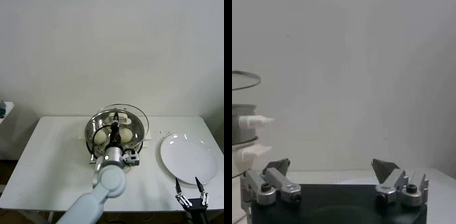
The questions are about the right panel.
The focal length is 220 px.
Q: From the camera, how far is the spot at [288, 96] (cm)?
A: Around 74.3 centimeters
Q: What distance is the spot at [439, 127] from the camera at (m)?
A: Around 0.791 meters
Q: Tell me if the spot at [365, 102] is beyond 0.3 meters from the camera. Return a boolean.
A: True
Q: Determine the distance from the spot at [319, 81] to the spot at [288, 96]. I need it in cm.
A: Around 12.1 centimeters
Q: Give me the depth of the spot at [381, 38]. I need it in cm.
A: Around 76.3 centimeters
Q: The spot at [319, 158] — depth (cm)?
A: Around 75.8 centimeters
